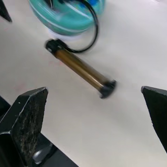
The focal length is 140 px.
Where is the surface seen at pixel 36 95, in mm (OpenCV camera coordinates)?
(-28, 7, 80)

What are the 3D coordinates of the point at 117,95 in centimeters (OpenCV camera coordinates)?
(7.2, 2.6, 29.0)

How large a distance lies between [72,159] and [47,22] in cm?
27.1

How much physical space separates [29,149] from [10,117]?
0.02 meters

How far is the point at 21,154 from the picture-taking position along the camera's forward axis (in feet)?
0.20

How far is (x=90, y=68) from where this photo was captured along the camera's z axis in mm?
287

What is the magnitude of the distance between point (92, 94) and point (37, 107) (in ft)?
0.71

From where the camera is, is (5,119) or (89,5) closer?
(5,119)

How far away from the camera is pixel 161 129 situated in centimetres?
7.9

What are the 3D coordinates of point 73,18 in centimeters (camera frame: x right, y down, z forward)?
(-1.9, -13.0, 26.8)

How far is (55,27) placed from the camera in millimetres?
277

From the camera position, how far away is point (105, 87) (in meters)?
0.26

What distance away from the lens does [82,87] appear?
0.978 ft

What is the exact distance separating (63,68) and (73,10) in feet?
0.40

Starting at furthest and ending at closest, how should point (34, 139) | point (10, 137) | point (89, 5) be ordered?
point (89, 5)
point (34, 139)
point (10, 137)

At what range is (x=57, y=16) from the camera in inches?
10.74

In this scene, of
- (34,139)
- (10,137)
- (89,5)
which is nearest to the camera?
(10,137)

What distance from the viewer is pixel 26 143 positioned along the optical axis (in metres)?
0.07

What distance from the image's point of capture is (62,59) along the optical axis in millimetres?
296

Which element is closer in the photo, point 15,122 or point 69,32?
point 15,122

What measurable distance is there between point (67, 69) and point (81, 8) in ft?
0.43

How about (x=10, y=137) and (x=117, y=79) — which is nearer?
(x=10, y=137)

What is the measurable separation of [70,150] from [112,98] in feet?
0.43
